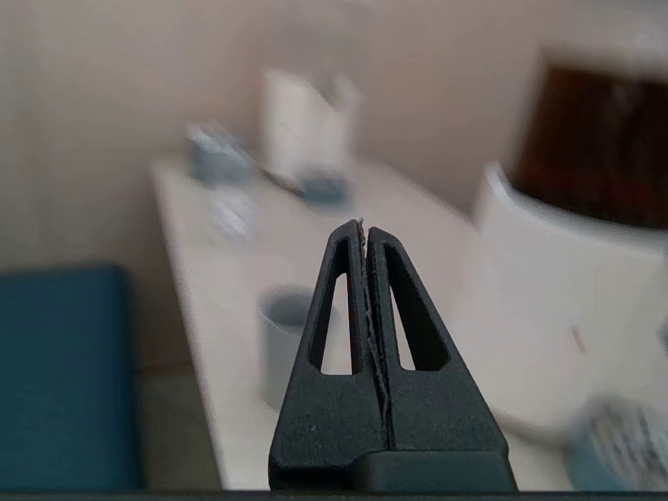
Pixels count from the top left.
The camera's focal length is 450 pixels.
From this vantage point, how far off is the point at 303,169? Answer in a sentence. Answer: The camera depth at the point at 303,169 is 108.5 cm.
Tell me how much more distant the point at 1,192 is than the point at 228,449. Answer in a sentence. Answer: How much farther the point at 1,192 is than the point at 228,449 from the camera: 67.4 cm.
whether the point at 142,76 is farther from the viewer than the point at 504,63
(yes/no) Answer: No
Along the viewing direction, how far away is the point at 163,321? Answer in a sentence. Answer: In camera coordinates, the point at 163,321 has a depth of 144.9 cm.
Does the gap between the lens and the point at 240,254 exceed 100 cm? (yes/no) Answer: No
Tell me how far it is between the point at 228,449 and the point at 142,76. Answer in a sentence. Answer: The point at 228,449 and the point at 142,76 are 100.9 cm apart.
